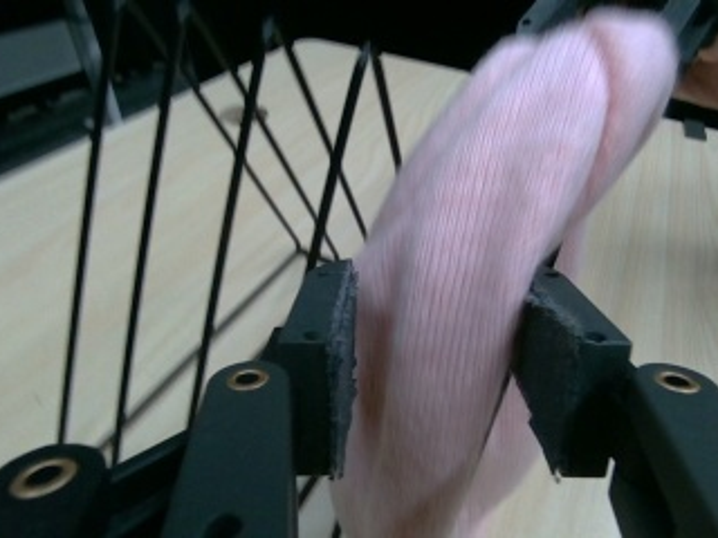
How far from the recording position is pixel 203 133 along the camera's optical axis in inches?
18.64

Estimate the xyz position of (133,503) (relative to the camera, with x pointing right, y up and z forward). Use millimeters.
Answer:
(-28, -29, 62)

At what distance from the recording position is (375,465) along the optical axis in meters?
0.12

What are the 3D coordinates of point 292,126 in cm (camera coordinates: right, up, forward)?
(-6.5, 14.1, 48.8)

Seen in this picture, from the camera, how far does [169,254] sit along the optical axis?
1.121 ft

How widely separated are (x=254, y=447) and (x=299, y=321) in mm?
27

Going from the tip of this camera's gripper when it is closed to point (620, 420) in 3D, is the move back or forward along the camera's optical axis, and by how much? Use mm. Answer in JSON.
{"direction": "back", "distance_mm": 43}

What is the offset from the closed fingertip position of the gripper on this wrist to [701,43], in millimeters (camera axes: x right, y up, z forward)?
(98, 83, 42)

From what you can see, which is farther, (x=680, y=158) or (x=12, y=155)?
(x=12, y=155)

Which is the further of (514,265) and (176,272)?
(176,272)

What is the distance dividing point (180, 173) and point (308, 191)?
11.1 centimetres

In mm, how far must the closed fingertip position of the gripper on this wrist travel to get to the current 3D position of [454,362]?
15

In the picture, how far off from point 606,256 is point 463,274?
11.66 inches

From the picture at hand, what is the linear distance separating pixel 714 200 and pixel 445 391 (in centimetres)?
43.6

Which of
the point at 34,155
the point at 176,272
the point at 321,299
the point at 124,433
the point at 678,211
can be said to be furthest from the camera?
the point at 34,155

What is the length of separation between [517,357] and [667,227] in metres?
0.36

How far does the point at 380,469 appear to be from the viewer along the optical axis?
11.8cm

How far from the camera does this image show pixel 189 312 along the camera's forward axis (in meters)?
0.30

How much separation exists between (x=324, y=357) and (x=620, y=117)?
8.7cm

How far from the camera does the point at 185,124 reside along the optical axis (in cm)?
48.5

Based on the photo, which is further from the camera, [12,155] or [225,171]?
[12,155]

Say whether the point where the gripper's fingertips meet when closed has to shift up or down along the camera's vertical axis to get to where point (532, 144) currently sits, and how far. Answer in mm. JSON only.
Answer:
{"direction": "up", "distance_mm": 35}

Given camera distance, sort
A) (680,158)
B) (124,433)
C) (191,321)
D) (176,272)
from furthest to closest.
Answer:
(680,158) > (176,272) > (191,321) > (124,433)

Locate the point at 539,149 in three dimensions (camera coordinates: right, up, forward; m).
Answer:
(0.039, 0.026, 0.104)

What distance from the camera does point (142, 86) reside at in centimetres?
201.1

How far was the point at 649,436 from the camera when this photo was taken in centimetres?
5.8

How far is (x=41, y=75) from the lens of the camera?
159.6 centimetres
